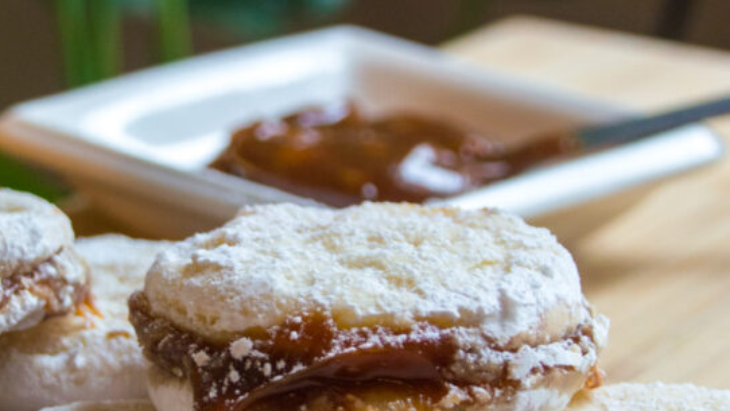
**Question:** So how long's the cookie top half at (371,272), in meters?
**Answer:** Maybe 0.055 meters.

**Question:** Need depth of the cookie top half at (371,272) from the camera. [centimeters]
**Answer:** I'd estimate 22.7 centimeters.

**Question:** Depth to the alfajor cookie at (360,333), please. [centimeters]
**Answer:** 21.6 centimeters.

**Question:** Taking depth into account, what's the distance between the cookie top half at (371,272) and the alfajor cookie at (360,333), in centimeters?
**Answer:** It's about 1.3 centimeters.

